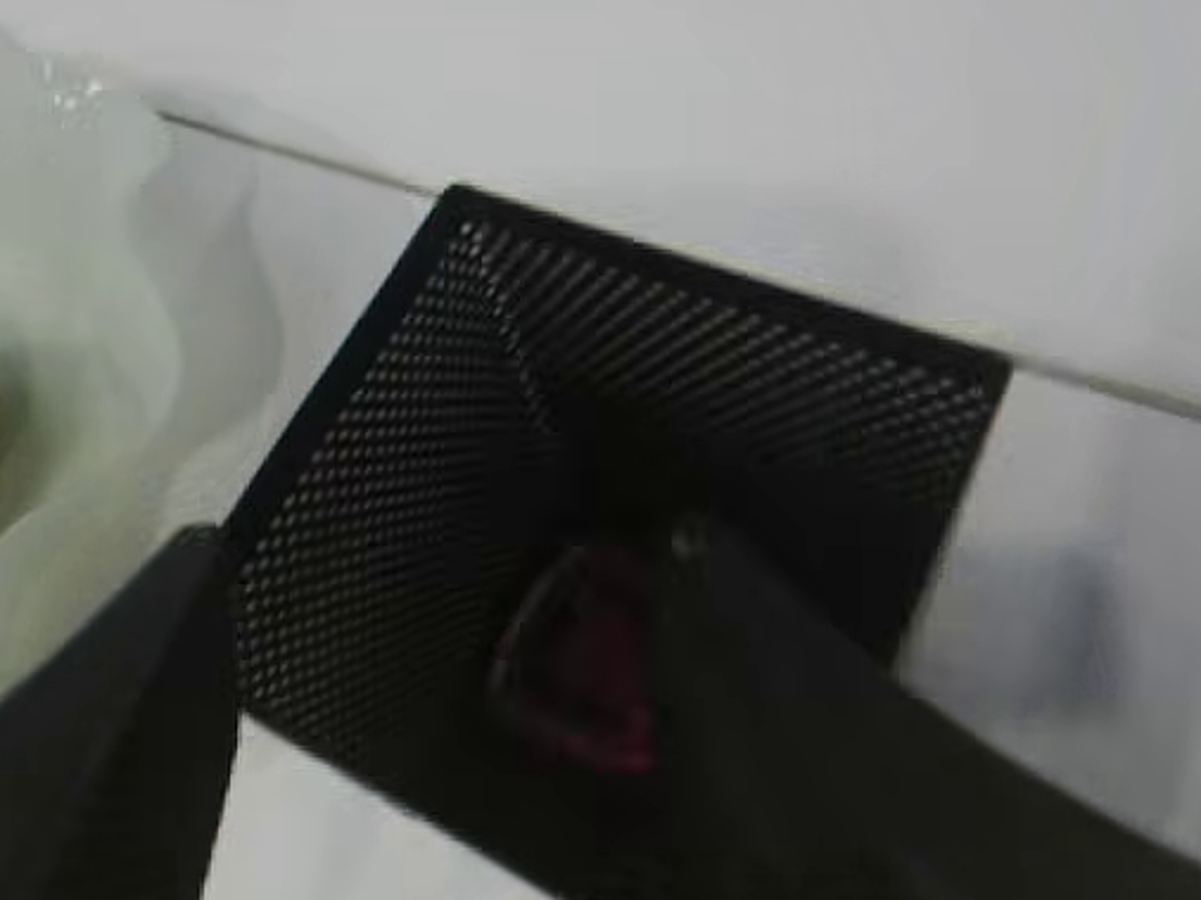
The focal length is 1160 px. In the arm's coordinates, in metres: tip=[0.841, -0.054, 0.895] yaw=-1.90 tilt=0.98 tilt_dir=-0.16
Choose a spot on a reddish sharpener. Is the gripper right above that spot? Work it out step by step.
Reddish sharpener: pixel (587, 663)
Going straight down, the gripper lands at: (568, 731)
Gap right in the image ≈ 0.004 m
Gap up in the image ≈ 0.011 m
Image right, in the arm's axes = (cos(yaw), sin(yaw)) = (cos(-1.90), sin(-1.90)) = (-0.323, -0.946)
Image up, in the arm's axes = (-sin(yaw), cos(yaw)) = (0.946, -0.323)
Move = gap right × image right + gap up × image up = 0.004 × (-0.323, -0.946) + 0.011 × (0.946, -0.323) = (0.009, -0.007) m
Target = tip + move = (0.841, -0.054) + (0.009, -0.007) = (0.850, -0.061) m
Length of the move = √(0.009² + (-0.007)²) = 0.011 m
Lined up (within 0.02 m)? 0.011 < 0.02, so yes
